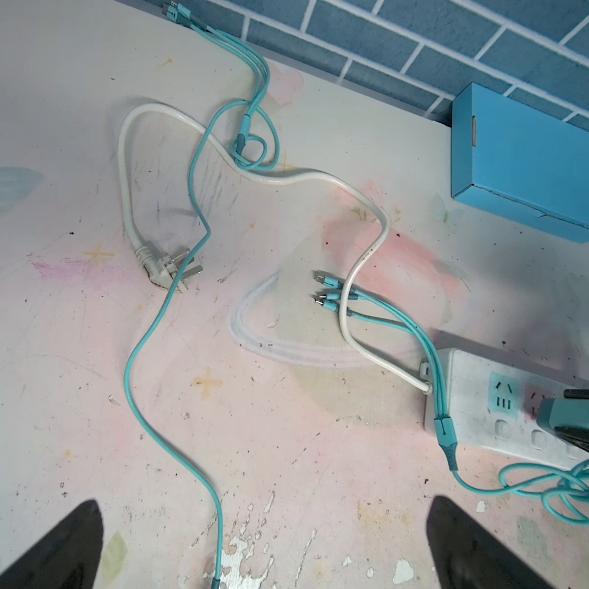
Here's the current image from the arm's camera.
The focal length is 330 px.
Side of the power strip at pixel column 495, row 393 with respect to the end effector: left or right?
right
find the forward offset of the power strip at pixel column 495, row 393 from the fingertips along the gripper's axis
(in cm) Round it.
18 cm
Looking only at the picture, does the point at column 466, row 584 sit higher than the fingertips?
no
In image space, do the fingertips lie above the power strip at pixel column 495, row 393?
no
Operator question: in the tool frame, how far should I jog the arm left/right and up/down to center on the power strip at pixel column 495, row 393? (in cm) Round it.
right 21 cm / down 11 cm
